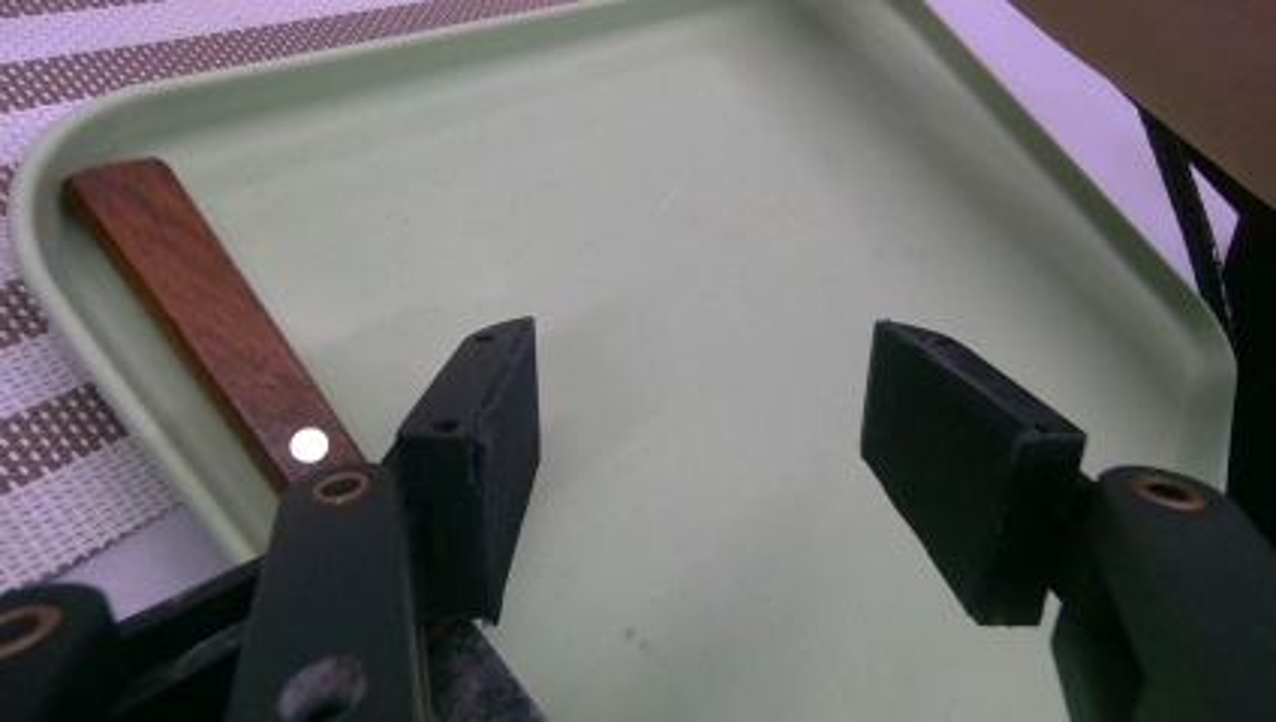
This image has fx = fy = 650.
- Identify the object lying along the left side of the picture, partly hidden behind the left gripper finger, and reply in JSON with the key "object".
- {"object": "utensil with a brown wooden handle"}
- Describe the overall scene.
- A black two-fingered gripper is held open above a pale green tray with rounded corners. A utensil with a brown wooden handle rests along the tray's left side, partly covered by the gripper. The tray sits on a light surface, with a brown and white striped woven mat at the left.
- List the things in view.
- In view are a pale green tray, a wooden-handled utensil, a black gripper and a striped woven mat.
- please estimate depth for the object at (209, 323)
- It's about 10.7 centimetres away.
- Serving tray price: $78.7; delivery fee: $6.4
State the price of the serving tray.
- The serving tray costs $78.7.
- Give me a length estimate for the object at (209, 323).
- I'd say 5.7 centimetres.
